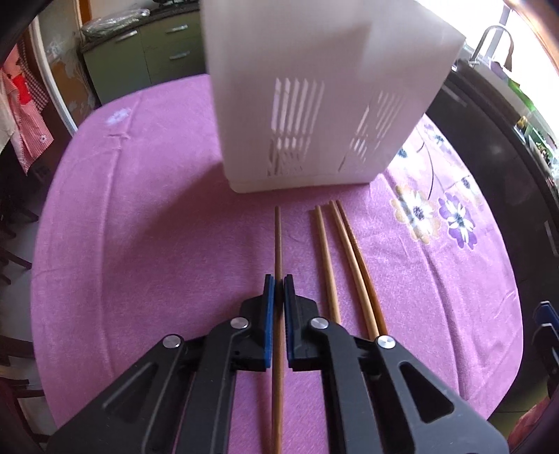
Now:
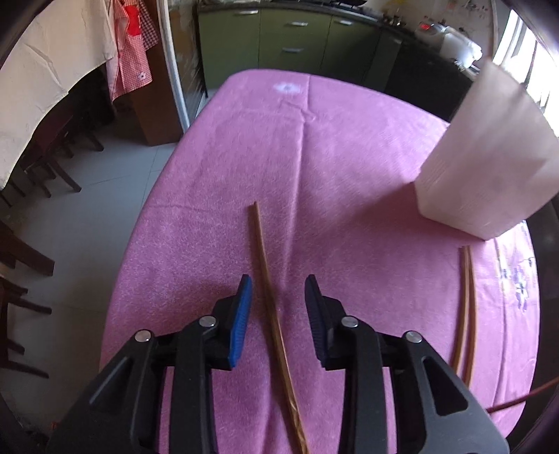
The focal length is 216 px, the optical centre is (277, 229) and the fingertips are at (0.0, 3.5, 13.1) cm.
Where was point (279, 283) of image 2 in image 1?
[98, 315]
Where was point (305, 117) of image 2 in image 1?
[122, 142]
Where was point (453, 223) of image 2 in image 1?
[289, 184]
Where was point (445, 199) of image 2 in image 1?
[233, 166]
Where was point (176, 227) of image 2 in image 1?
[45, 289]
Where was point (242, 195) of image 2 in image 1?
[71, 246]
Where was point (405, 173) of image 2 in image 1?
[217, 152]
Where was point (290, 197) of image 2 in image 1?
[98, 235]
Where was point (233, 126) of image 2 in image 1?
[69, 182]
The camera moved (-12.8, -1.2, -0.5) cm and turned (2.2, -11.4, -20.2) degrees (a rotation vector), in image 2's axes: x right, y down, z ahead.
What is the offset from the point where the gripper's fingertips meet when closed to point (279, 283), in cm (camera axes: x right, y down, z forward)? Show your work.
In image 1: (98, 315)
Lens distortion: too large to triangulate
Estimated depth ~ 14.0 cm
Right of the camera = (x - centre x) * depth / focal length = (279 - 277) * 14.0 / 216 = 0.1 cm
Down from the camera = (y - centre y) * depth / focal length = (283 - 229) * 14.0 / 216 = 3.5 cm
Offset = (right, down, depth) - fingertips = (0.1, 3.5, 14.0) - (0.0, 3.5, 13.1) = (0.1, 0.0, 0.9) cm
Is that point where the fingertips would close? maybe
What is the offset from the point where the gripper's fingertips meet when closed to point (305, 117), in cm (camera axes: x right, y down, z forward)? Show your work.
In image 1: (122, 142)
Lens distortion: too large to triangulate
Estimated depth ~ 22.2 cm
Right of the camera ~ 3.3 cm
Down from the camera ~ -12.7 cm
Offset = (right, down, depth) - fingertips = (3.3, -12.7, 22.2) - (0.0, 3.5, 13.1) = (3.3, -16.2, 9.1) cm
Is that point where the fingertips would close? no
